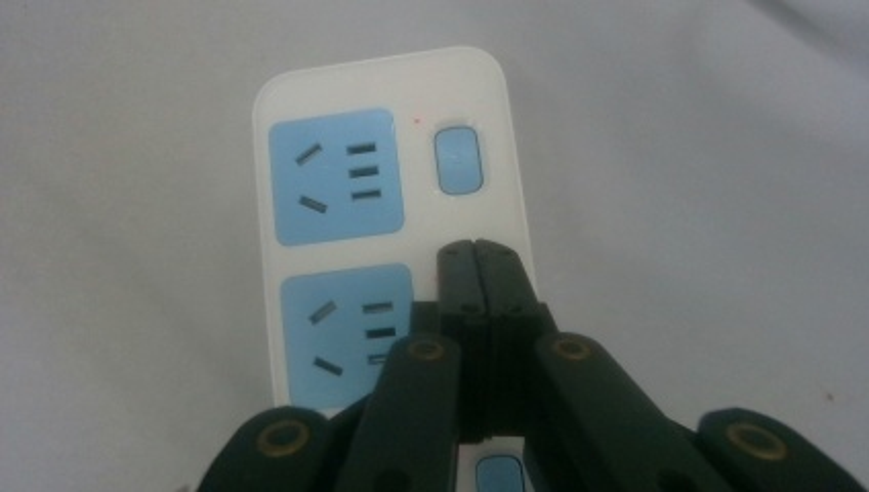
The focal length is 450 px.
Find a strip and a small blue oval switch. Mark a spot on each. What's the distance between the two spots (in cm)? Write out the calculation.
Strip: pixel (390, 206), depth: about 11.6 cm
Small blue oval switch: pixel (458, 158), depth: about 11.6 cm
Difference across the image: about 2.1 cm
Depth difference = 11.6 - 11.6 = 0.0 cm
Distance = sqrt(difference across the image^2 + depth difference^2) = sqrt(2.1^2 + 0.0^2) = 2.1 cm
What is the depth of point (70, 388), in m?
0.14
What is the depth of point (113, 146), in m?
0.15
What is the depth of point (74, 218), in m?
0.15
